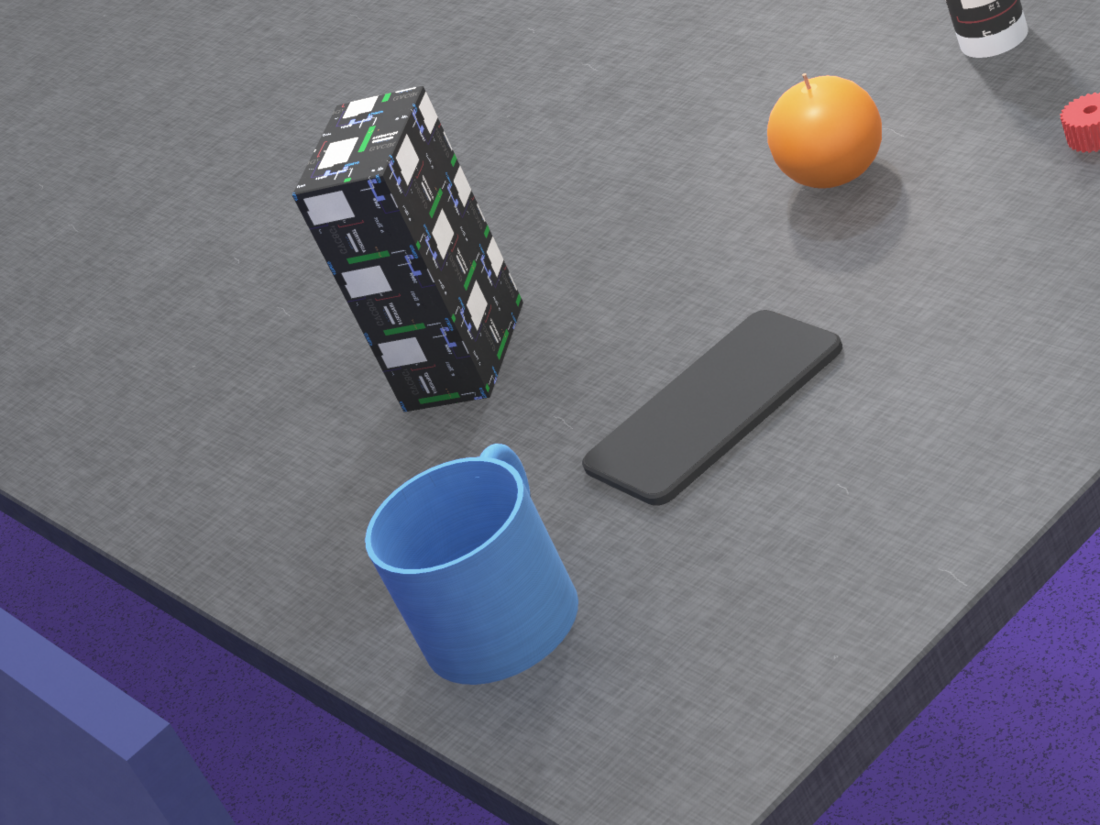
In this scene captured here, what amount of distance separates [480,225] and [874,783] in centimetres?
73.6

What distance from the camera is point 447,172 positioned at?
1404 mm

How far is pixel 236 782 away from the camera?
2.254 m

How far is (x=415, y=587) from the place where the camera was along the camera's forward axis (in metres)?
1.171

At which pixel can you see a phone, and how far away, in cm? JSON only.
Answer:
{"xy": [711, 406], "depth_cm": 130.7}

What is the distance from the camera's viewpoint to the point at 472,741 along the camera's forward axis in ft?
3.853

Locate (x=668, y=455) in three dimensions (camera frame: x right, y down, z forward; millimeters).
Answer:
(65, 24, 1287)

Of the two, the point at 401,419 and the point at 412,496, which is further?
the point at 401,419

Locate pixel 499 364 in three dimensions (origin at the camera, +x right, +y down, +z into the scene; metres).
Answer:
(-0.031, -0.030, 1.431)

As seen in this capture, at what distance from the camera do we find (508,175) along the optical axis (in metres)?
1.620

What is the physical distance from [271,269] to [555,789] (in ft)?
2.030

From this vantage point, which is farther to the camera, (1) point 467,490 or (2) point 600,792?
(1) point 467,490

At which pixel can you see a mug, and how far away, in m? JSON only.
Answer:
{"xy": [484, 589], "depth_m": 1.170}

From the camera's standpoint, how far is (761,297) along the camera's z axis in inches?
54.68

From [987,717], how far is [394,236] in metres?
0.846

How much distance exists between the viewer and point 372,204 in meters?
1.334

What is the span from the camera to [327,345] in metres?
1.531

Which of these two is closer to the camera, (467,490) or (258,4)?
(467,490)

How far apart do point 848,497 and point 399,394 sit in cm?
32.9
